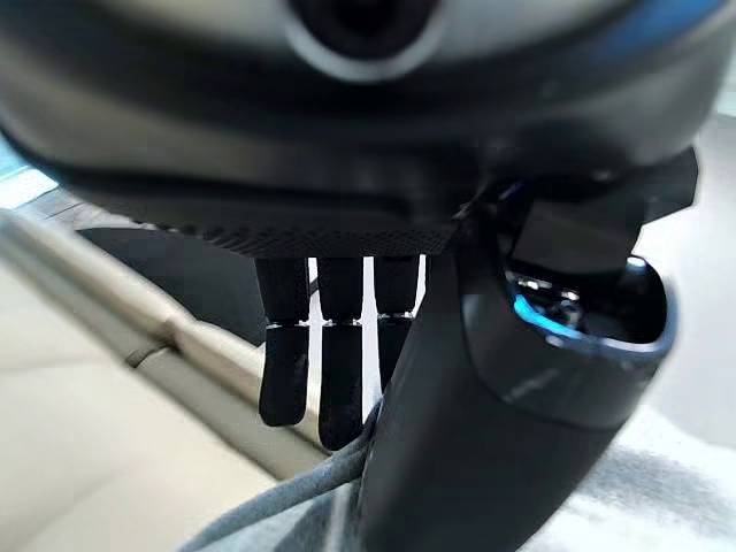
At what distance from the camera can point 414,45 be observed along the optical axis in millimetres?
47

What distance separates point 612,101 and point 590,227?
0.064 ft

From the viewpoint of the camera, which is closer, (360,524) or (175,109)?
(175,109)

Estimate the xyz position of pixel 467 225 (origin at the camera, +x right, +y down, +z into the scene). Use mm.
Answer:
(15, -12, 65)

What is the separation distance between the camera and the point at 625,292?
6.3 cm

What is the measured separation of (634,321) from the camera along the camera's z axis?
60 mm

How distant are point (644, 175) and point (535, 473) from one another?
56mm

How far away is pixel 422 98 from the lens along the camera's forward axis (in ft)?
0.167

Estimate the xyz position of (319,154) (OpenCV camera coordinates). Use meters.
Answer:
(-0.011, -0.022, 0.058)

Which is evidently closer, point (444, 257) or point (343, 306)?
point (444, 257)

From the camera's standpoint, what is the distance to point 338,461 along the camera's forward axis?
9.7cm

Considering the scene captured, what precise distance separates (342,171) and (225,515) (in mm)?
86

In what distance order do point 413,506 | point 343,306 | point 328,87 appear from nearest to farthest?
point 328,87 < point 413,506 < point 343,306

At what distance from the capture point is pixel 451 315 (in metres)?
0.060

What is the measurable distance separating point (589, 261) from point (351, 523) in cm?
8.2

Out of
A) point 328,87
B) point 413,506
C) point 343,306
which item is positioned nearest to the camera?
point 328,87

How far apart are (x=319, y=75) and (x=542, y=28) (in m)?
0.030

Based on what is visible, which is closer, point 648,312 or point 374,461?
point 648,312

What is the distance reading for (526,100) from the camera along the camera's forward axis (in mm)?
50

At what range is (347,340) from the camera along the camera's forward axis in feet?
0.464

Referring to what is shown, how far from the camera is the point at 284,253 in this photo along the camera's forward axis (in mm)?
90

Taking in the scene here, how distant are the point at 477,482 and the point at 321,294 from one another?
3.72 inches

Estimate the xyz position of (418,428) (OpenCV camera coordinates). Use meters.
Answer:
(0.007, 0.028, 0.070)
